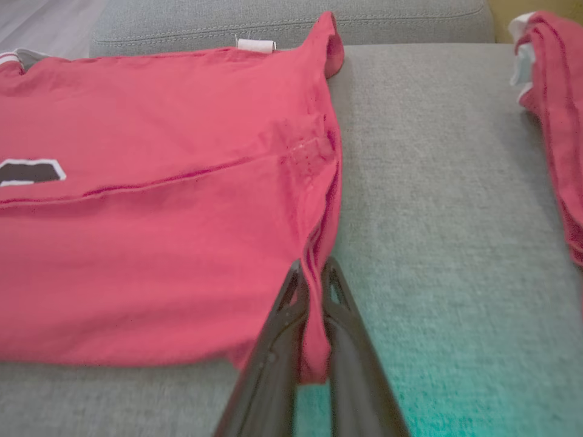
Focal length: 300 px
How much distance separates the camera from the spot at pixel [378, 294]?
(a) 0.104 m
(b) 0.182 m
(a)

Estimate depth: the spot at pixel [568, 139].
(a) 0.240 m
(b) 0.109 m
(b)

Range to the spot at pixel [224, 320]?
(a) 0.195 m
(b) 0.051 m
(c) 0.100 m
(c)

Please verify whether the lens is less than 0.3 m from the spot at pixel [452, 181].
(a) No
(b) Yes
(b)

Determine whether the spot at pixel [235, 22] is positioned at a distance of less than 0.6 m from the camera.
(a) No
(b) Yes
(b)

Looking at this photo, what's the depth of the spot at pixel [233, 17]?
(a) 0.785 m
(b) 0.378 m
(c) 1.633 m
(b)

